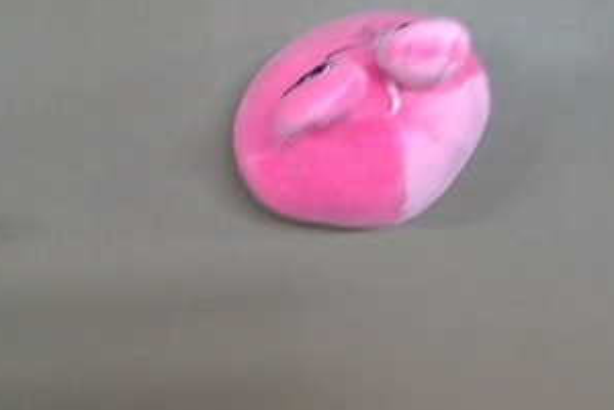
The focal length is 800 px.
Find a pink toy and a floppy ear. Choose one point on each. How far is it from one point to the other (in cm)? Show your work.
Pink toy: pixel (363, 119), depth ≈ 50.3 cm
Floppy ear: pixel (422, 52), depth ≈ 46.6 cm
Gap across the image ≈ 4.9 cm
Depth gap = 50.3 - 46.6 = 3.7 cm
Straight-line distance = √(gap across the image² + depth gap²) = √(4.9² + 3.7²) = 6.1 cm
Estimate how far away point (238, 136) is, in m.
0.580
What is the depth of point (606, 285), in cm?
68.8
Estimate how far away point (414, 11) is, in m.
0.642
